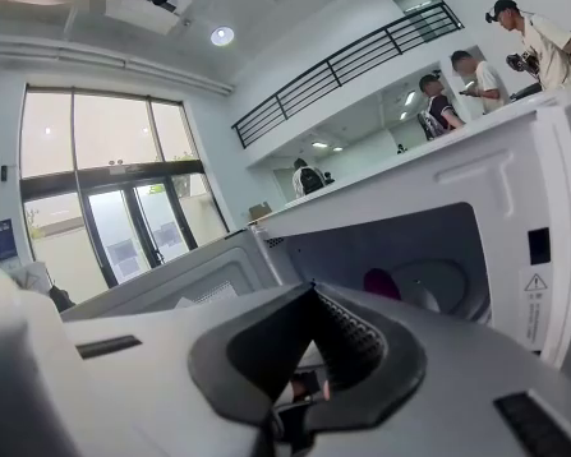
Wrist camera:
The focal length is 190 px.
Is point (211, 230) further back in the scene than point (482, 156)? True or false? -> true
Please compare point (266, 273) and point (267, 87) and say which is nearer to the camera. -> point (266, 273)
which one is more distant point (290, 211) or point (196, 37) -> point (196, 37)
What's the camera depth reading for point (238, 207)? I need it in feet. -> 14.9 feet
